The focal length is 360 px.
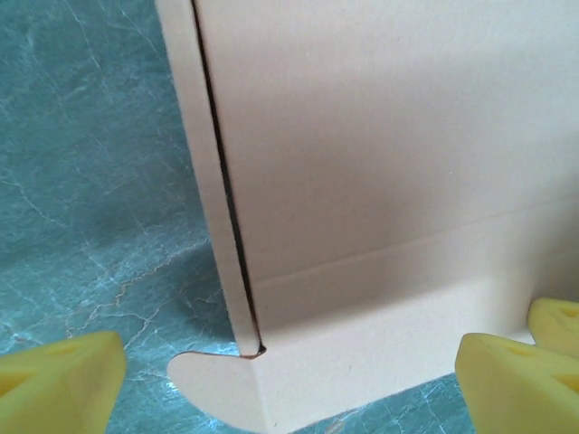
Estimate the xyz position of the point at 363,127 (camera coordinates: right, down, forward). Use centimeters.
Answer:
(2.3, -2.7, 10.4)

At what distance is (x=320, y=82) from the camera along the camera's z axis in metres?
0.099

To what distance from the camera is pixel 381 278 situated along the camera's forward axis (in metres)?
0.117

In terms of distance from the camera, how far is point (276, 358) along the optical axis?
116 millimetres

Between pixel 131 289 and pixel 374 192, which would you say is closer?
pixel 374 192

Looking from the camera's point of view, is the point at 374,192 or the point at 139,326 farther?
the point at 139,326

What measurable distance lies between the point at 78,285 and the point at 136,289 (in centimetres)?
2.0

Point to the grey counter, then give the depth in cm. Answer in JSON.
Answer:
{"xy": [81, 181], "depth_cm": 12.5}

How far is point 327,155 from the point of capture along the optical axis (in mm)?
104

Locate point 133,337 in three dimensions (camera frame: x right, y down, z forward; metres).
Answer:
(-0.059, 0.047, 0.138)

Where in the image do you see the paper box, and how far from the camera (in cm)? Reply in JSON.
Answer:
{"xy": [380, 181], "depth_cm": 10.9}

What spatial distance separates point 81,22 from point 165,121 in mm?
40

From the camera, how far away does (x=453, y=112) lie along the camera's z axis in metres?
0.110

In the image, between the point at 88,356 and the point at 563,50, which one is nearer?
the point at 88,356

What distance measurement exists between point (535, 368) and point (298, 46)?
0.092 m

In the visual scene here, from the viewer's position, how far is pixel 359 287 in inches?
4.57

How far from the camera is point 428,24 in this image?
10.1 centimetres

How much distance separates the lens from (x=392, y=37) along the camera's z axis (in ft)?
0.328

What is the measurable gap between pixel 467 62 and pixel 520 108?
0.025 metres
